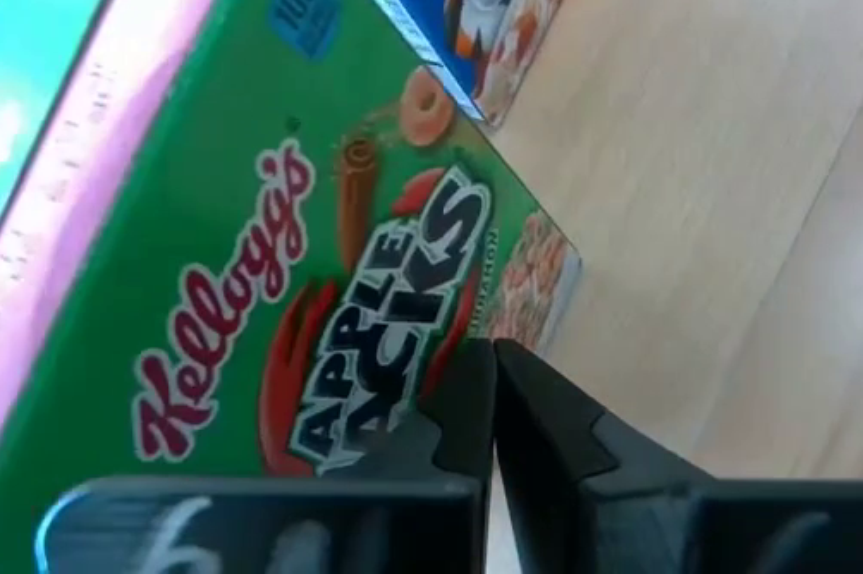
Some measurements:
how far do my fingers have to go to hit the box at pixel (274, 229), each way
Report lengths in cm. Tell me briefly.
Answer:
3.0 cm left, 3.8 cm up and 3.5 cm back from the fingertips.
